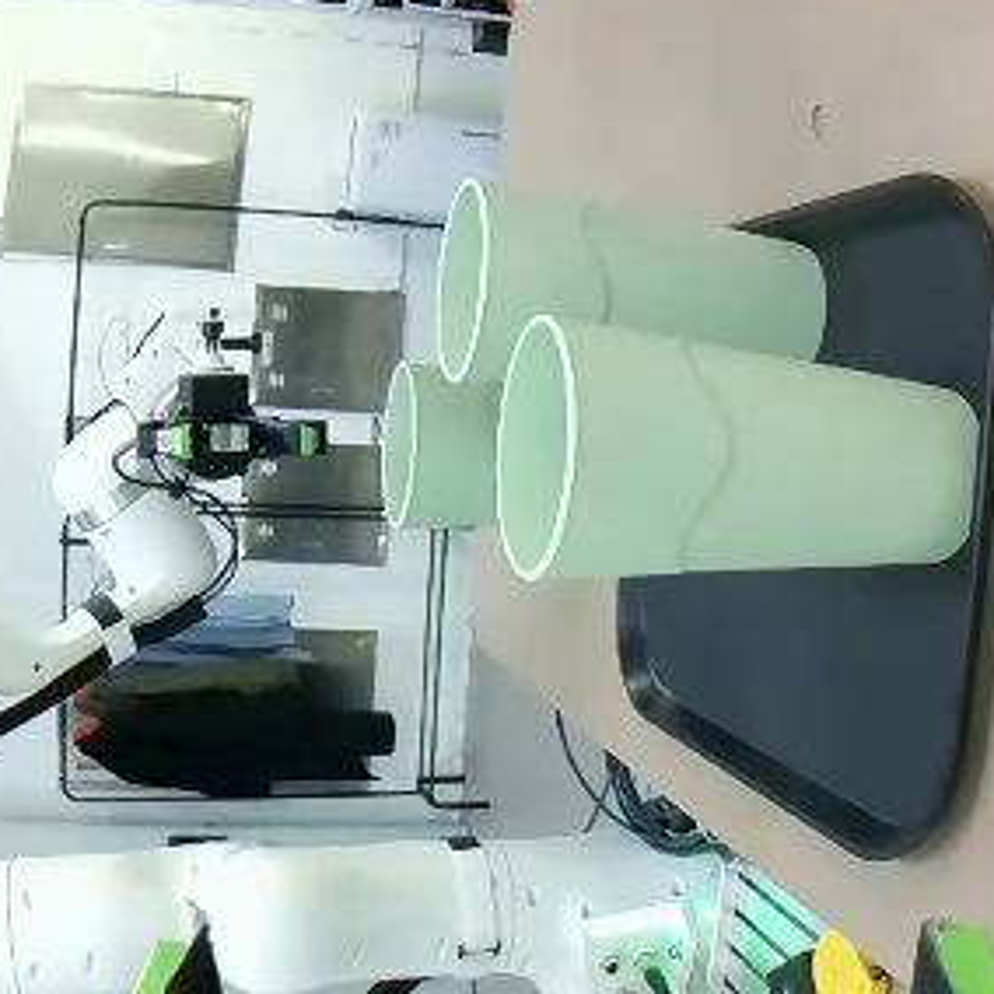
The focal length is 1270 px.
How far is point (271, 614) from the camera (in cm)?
432.0
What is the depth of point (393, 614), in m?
4.419
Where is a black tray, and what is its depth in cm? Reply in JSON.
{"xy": [820, 680], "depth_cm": 54.0}
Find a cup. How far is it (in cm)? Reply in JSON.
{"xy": [523, 257], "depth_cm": 48.3}
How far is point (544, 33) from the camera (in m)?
0.971
